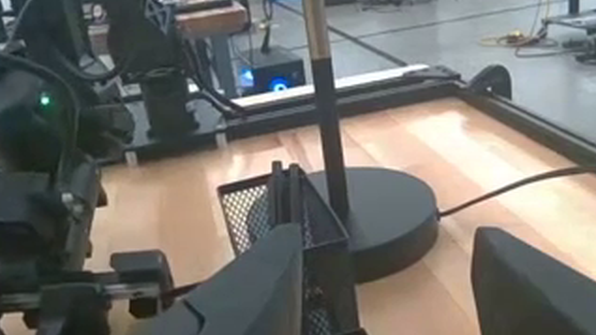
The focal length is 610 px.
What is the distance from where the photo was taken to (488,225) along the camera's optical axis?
0.489 m

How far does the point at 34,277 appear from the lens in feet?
1.306

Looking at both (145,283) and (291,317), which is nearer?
(291,317)

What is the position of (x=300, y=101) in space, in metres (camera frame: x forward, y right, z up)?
(0.844, 0.005, 0.090)

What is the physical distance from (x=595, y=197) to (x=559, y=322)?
48.4 centimetres

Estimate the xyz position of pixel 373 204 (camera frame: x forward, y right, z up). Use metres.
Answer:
(0.496, 0.062, -0.031)

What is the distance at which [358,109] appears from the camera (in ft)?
2.682

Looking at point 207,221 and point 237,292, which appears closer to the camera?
point 237,292

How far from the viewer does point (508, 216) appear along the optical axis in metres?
0.498

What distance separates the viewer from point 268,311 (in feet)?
0.254

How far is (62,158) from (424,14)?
14.686 feet

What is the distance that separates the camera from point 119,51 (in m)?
0.673

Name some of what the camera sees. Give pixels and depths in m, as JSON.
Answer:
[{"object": "organizer", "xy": [330, 285], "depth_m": 0.297}]

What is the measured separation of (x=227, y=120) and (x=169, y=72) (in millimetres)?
113

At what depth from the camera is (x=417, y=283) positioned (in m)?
0.431

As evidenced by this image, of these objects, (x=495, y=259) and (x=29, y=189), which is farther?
(x=29, y=189)

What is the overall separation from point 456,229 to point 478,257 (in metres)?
0.404

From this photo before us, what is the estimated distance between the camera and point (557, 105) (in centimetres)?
310.7
